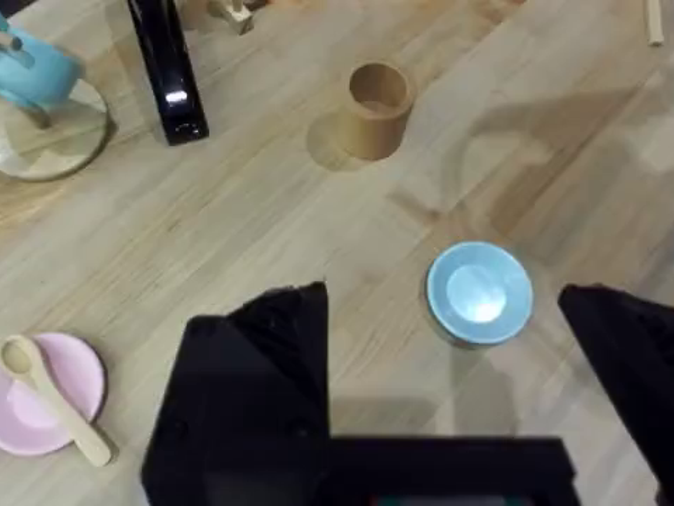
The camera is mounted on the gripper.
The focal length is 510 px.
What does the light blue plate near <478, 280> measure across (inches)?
I'd estimate 3.1 inches.
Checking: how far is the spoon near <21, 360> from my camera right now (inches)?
Approximately 13.4 inches.
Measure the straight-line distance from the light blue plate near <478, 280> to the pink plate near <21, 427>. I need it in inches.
The distance is about 13.1 inches.
